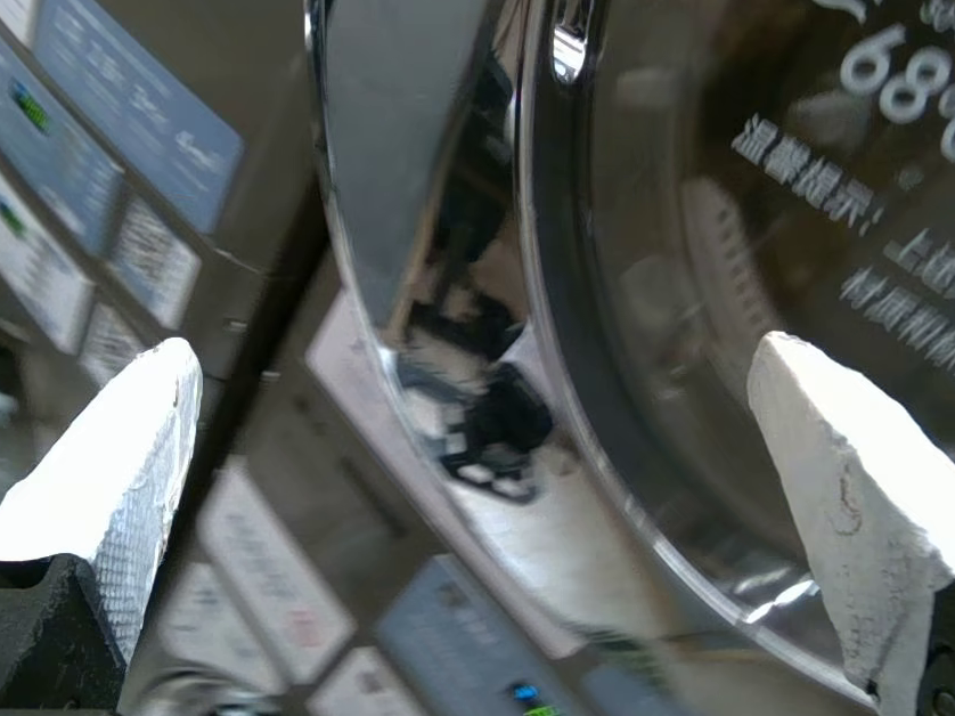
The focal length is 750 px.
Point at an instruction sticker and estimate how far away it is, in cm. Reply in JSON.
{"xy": [300, 615], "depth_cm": 66.3}
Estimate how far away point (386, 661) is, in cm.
59.8
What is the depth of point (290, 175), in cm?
57.8
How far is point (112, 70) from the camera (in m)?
0.636
